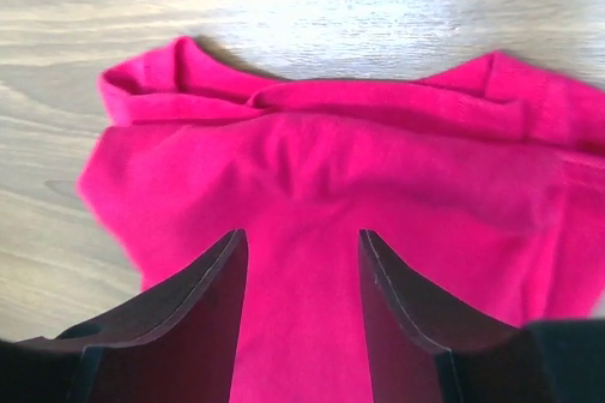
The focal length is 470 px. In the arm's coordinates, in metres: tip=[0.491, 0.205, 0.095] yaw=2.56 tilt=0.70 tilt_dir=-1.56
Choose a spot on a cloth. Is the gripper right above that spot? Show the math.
Cloth: at (514, 182)
Where the gripper would land: (350, 197)
Gap right in the picture ≈ 0.059 m
Gap up in the picture ≈ 0.015 m
Picture right, in the arm's axes = (cos(yaw), sin(yaw)) = (cos(2.56), sin(2.56)) = (-0.836, 0.549)
Picture up, in the arm's axes = (-sin(yaw), cos(yaw)) = (-0.549, -0.836)
Move = gap right * picture right + gap up * picture up = 0.059 * (-0.836, 0.549) + 0.015 * (-0.549, -0.836) = (-0.058, 0.020) m
Goal = tip + move = (0.491, 0.205) + (-0.058, 0.020) = (0.433, 0.225) m
Distance to move = sqrt((-0.058)^2 + 0.020^2) = 0.061 m
Lined up (within 0.02 m)? 0.061 >= 0.02, so no
